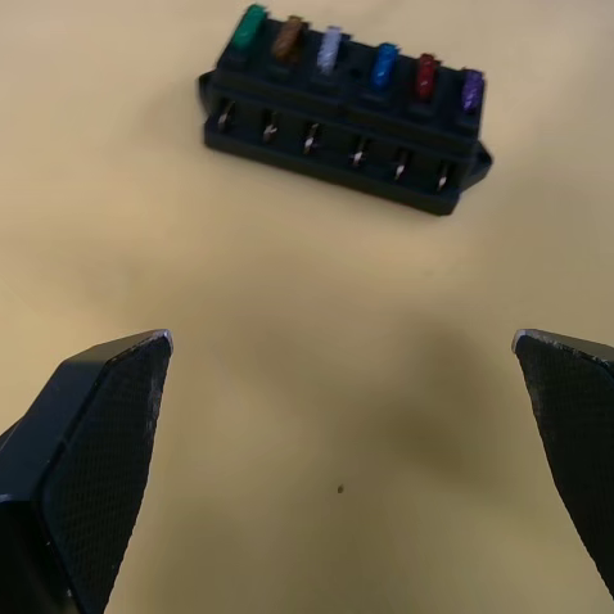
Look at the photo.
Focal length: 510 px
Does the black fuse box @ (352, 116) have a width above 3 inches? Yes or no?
no
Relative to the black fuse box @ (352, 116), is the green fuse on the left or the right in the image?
left
